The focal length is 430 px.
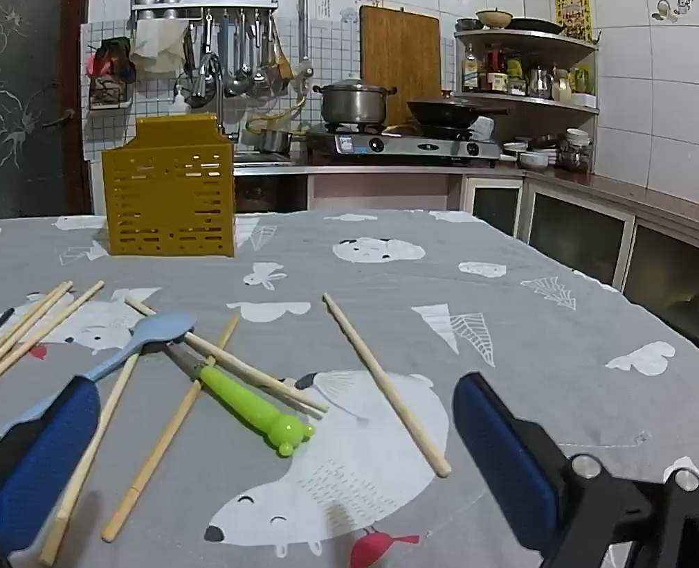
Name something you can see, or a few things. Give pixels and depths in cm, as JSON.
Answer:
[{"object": "light blue plastic spoon", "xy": [128, 351], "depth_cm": 25.5}, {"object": "stove", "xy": [401, 143], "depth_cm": 141.4}, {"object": "dark wooden door", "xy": [24, 74], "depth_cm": 122.6}, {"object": "bright green bear-shaped handle", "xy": [252, 406], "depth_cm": 22.1}]

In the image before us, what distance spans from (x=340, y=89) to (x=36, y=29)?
131.4 cm

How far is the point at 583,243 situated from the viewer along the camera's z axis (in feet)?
4.526

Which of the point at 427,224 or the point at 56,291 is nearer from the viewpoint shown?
the point at 56,291

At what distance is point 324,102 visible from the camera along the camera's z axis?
4.846 ft

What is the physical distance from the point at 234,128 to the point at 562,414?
1656 millimetres

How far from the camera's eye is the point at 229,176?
0.448 m

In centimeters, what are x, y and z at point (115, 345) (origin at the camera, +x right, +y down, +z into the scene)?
(-16.8, 4.8, 27.5)

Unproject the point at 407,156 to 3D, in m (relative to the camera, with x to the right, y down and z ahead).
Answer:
(0.213, -0.443, 1.452)

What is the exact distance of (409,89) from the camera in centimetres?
185.0

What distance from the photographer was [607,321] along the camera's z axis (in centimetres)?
35.0

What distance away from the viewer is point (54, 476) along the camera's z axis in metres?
0.068

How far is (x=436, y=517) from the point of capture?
17.0 cm

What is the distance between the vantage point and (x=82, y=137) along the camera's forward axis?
1423 millimetres

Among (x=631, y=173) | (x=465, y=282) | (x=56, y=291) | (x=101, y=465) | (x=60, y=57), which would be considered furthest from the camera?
(x=631, y=173)

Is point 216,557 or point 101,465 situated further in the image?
point 101,465

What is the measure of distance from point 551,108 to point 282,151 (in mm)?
1404

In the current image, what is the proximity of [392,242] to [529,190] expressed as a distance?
1.258 metres
